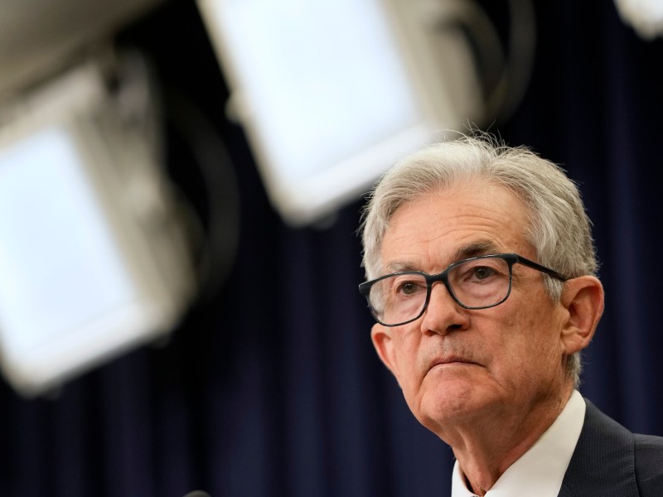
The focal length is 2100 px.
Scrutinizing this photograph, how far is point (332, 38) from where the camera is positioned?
18.1 feet

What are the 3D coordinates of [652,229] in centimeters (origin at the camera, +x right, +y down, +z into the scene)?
(75, -4, 493)

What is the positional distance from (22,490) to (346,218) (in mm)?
2237

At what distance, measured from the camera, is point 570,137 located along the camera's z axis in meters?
5.35

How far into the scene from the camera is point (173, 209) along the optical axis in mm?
6995

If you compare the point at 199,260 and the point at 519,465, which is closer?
the point at 519,465

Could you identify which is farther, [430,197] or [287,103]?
[287,103]

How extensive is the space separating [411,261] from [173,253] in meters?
3.78

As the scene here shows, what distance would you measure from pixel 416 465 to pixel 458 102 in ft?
3.37

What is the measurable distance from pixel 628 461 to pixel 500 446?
0.24 metres

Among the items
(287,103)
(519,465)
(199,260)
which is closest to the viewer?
(519,465)

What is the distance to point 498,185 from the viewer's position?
10.4ft

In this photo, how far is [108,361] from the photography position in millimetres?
7581

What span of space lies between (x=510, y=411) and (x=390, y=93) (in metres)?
2.53

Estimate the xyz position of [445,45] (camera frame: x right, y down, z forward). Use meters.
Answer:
(0.30, -0.53, 5.48)

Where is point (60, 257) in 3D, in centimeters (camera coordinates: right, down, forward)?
(-86, 3, 667)

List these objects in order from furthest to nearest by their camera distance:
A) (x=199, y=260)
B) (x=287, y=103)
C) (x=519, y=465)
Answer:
(x=199, y=260), (x=287, y=103), (x=519, y=465)

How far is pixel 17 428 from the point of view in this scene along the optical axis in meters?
7.99

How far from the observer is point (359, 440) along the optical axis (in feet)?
20.0

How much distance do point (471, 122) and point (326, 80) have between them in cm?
40

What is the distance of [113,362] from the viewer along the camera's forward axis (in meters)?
7.55

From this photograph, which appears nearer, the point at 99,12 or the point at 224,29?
the point at 224,29

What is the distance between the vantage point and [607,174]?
5165mm
